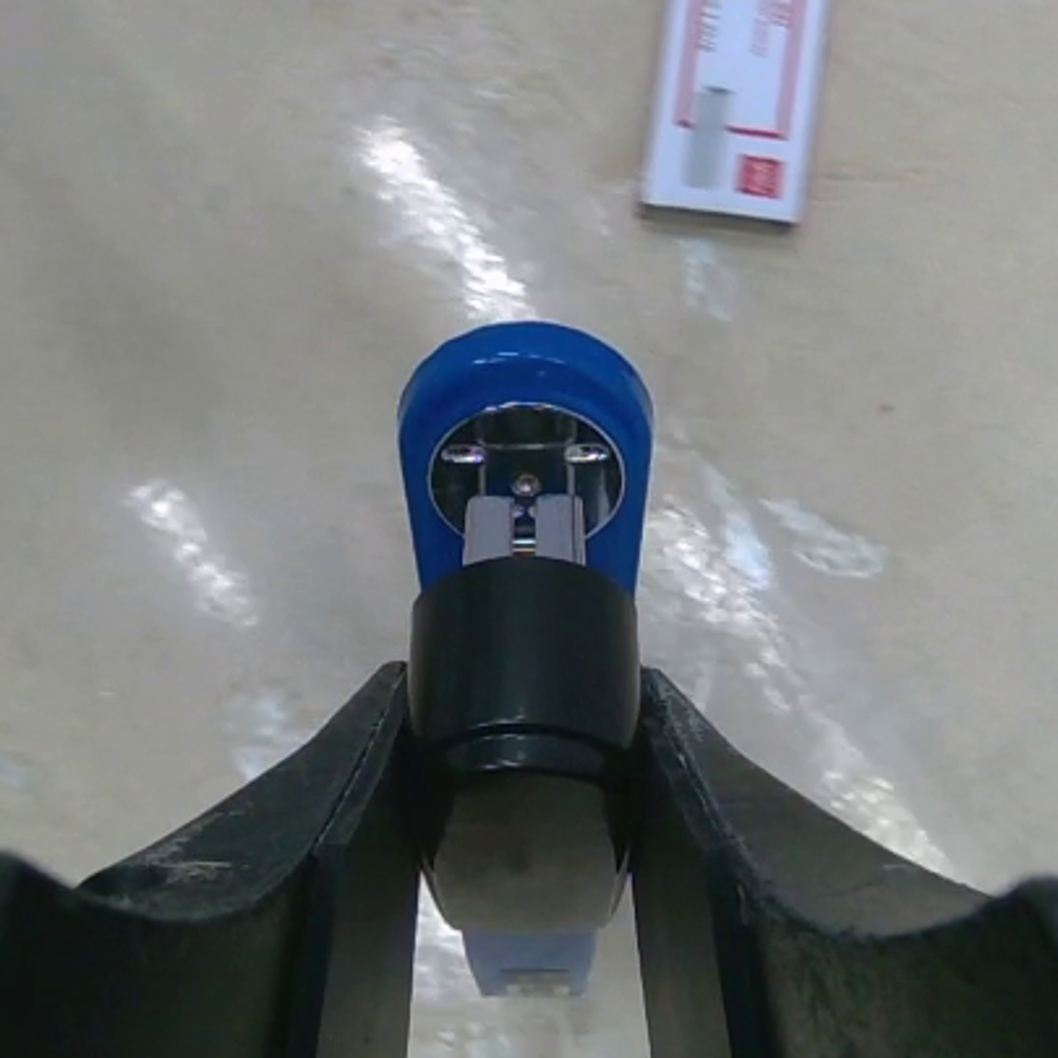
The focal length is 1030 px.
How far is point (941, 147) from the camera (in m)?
0.262
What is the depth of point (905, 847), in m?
0.254
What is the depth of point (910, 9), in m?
0.264
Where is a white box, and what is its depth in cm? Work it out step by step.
Location: (735, 111)
Edge pixels: (658, 70), (818, 92)
Size in the image = √((818 − 658)² + (92 − 70)²) = 162 px
Actual size ≈ 4.0 cm
Distance = focal length × actual size ÷ size in the image = 1030 × 4.0 ÷ 162 = 25.4 cm
